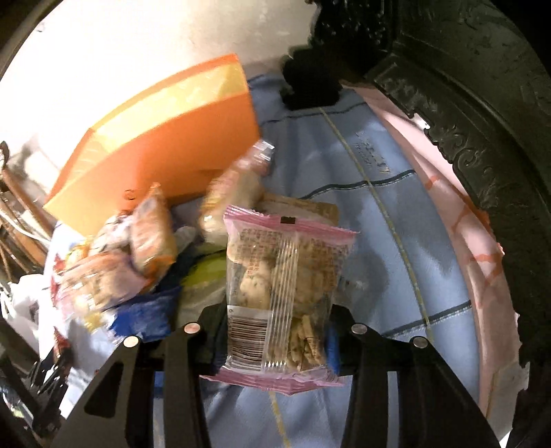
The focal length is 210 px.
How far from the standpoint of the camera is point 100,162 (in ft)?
0.552

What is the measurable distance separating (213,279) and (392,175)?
22.9 centimetres

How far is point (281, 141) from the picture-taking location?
0.286 m

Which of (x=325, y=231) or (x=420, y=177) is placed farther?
(x=420, y=177)

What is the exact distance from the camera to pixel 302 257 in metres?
0.087

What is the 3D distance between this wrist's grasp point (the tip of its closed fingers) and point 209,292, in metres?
0.063

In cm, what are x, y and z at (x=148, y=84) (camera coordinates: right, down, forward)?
(-26.3, -30.6, 29.3)

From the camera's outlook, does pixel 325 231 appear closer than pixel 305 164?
Yes

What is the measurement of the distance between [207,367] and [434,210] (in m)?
0.257

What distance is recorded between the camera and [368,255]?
19.0 cm

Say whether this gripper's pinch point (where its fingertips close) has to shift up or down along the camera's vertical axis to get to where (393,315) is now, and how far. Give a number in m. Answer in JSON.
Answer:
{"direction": "down", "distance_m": 0.035}

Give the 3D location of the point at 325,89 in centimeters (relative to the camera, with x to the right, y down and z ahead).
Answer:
(8.2, -24.7, 29.3)

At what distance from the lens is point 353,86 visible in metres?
0.305

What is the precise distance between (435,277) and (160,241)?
25.2cm

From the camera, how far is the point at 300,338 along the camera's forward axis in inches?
3.14

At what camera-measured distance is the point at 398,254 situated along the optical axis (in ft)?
0.604

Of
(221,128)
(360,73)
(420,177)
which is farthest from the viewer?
(360,73)

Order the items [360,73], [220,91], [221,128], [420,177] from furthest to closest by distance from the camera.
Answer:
[220,91] > [360,73] > [420,177] > [221,128]

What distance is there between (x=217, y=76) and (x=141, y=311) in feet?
1.226

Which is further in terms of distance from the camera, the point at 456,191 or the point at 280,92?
the point at 280,92

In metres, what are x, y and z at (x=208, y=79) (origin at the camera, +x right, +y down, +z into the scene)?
(-0.122, -0.277, 0.290)

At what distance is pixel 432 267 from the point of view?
0.170 meters

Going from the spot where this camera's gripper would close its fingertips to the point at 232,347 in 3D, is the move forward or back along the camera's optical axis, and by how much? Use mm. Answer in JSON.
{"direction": "back", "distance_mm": 48}

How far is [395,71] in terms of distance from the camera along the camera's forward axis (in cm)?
21.6

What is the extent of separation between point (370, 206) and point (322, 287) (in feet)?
0.530

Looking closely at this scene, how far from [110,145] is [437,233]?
0.577 m

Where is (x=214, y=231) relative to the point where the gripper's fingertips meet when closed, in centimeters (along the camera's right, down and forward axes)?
(-5.0, -3.9, 3.2)
